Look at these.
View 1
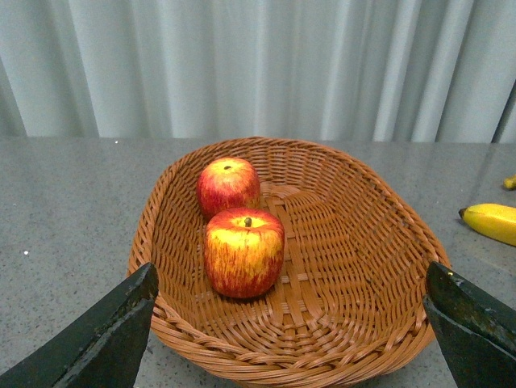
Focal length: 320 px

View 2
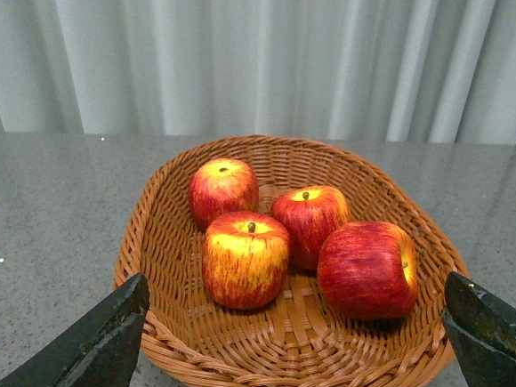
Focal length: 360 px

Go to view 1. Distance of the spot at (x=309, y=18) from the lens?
Approximately 57.1 centimetres.
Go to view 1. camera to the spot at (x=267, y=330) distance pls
Approximately 24.6 centimetres.
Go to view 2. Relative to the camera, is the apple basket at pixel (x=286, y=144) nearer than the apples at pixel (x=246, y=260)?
No.
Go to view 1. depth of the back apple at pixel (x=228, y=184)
Approximately 33.1 centimetres.
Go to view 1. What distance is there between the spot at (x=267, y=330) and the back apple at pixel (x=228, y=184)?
Approximately 14.8 centimetres.
